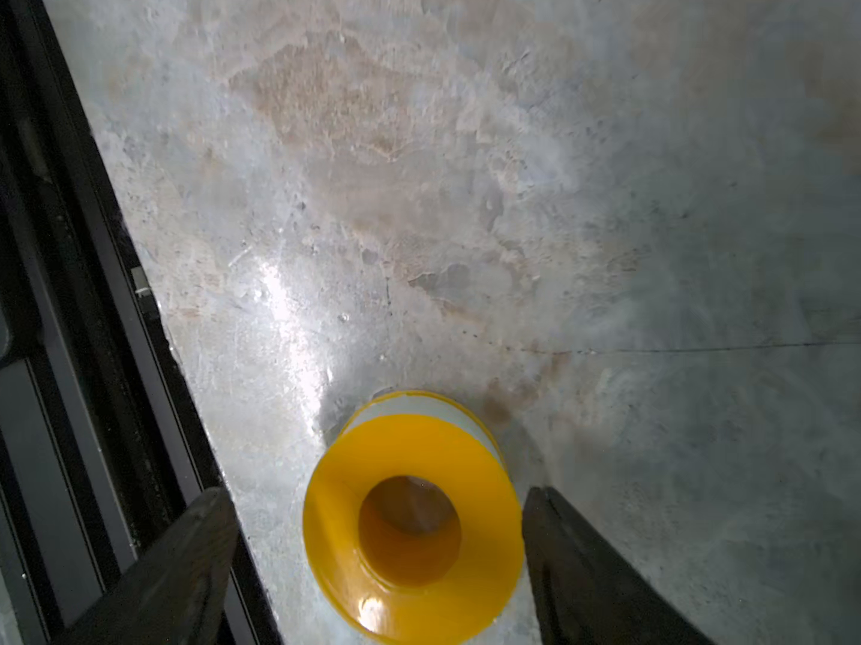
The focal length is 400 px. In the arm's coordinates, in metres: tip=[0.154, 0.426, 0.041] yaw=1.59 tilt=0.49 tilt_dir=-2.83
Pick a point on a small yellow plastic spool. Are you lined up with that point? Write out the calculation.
Small yellow plastic spool: at (392, 563)
Where the gripper would land: (382, 481)
Gap right in the picture: about 0.002 m
Gap up in the picture: about -0.024 m
Picture right, in the arm's axes = (cos(yaw), sin(yaw)) = (cos(1.59), sin(1.59)) = (-0.019, 1.000)
Picture up, in the arm's axes = (-sin(yaw), cos(yaw)) = (-1.000, -0.019)
Move = gap right * picture right + gap up * picture up = 0.002 * (-0.019, 1.000) + (-0.024) * (-1.000, -0.019) = (0.024, 0.002) m
Target = tip + move = (0.154, 0.426) + (0.024, 0.002) = (0.178, 0.428) m
Distance to move = sqrt(0.024^2 + 0.002^2) = 0.024 m
Lined up (within 0.02 m)? 0.024 >= 0.02, so no
